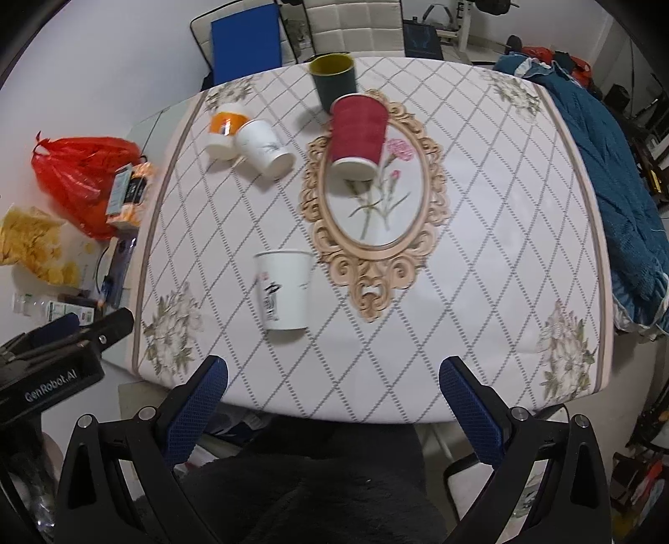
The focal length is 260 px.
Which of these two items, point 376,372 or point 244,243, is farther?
point 244,243

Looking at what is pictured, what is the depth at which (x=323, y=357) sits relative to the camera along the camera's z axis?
1.076 ft

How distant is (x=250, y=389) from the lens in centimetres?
33.5

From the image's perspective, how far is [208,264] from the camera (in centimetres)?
38.2

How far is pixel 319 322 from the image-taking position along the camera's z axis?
1.106 ft

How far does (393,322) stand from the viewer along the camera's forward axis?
0.32 metres

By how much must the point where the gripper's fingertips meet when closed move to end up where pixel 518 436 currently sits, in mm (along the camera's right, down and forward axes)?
(56, 10, -76)

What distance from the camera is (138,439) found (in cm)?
5.1

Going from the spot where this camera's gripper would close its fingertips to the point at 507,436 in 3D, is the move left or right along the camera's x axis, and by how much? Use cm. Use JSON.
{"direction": "right", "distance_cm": 5.5}

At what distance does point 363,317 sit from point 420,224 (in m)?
0.15

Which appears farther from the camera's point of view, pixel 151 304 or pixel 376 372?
pixel 151 304

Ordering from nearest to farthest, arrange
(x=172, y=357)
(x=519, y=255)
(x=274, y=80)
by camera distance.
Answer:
(x=519, y=255), (x=172, y=357), (x=274, y=80)

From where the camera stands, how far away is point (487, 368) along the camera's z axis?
288 millimetres

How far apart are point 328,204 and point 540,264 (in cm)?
33.8

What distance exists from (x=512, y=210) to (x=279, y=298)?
0.36m

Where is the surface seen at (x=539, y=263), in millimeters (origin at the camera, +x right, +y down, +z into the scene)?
(312, -32, 295)

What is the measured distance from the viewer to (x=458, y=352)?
0.30 m

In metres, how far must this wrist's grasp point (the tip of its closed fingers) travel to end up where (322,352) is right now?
0.21

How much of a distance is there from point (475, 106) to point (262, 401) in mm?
636

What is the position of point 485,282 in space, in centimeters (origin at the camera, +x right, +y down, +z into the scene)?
(20.9, -0.3, 30.8)

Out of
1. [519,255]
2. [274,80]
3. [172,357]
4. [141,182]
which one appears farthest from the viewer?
[274,80]

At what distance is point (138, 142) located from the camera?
51.0cm

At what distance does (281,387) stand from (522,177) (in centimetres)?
50.6

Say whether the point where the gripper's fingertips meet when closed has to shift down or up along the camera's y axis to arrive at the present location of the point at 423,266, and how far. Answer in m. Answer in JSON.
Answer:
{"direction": "up", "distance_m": 0.061}

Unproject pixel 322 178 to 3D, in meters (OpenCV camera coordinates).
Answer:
(-0.015, -0.164, 0.373)

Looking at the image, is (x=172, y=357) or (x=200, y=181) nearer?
(x=172, y=357)

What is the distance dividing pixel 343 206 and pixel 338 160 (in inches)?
2.74
